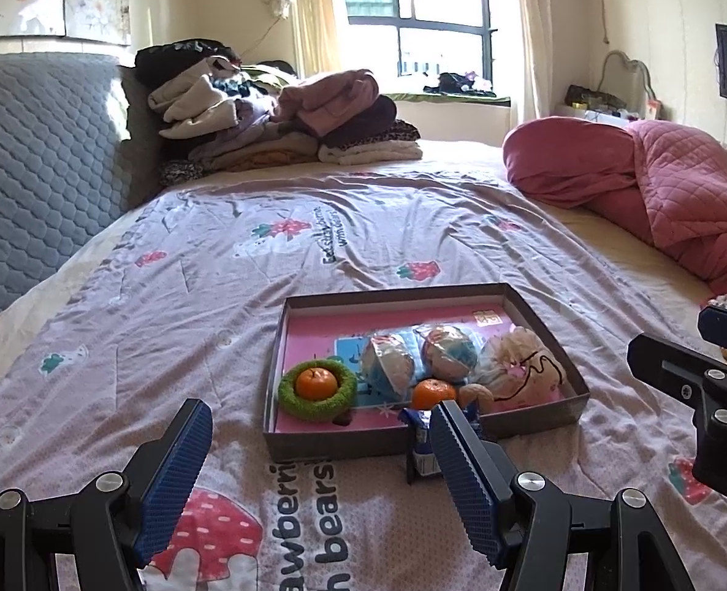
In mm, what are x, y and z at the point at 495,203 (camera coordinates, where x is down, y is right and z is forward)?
(-216, 313, 835)

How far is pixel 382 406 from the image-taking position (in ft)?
1.13

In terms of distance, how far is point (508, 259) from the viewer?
62.0cm

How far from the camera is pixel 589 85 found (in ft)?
8.42

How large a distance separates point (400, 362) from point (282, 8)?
278.1cm

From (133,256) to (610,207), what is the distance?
3.575 feet

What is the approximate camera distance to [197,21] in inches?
80.88

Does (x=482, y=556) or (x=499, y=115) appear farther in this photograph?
(x=499, y=115)

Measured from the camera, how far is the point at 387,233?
70.4 cm

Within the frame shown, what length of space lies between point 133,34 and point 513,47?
2743 millimetres

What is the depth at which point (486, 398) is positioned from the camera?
12.16 inches

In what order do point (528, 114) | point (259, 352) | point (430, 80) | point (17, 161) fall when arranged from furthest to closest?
point (430, 80)
point (528, 114)
point (17, 161)
point (259, 352)

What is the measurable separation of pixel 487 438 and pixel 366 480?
111 mm

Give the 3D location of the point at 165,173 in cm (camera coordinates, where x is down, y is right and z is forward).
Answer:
(-45.9, -71.9, 121.2)

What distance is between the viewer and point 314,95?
119.9 centimetres

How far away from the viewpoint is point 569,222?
30.91 inches

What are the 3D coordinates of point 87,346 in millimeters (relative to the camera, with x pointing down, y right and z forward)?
(65, -362, 400)

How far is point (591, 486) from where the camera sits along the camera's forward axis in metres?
0.25

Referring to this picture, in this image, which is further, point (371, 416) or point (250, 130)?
point (250, 130)

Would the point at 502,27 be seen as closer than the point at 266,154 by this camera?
No

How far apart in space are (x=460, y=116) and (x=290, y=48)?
1.42 m

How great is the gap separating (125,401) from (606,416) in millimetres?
493

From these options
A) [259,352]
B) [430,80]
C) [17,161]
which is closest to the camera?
[259,352]
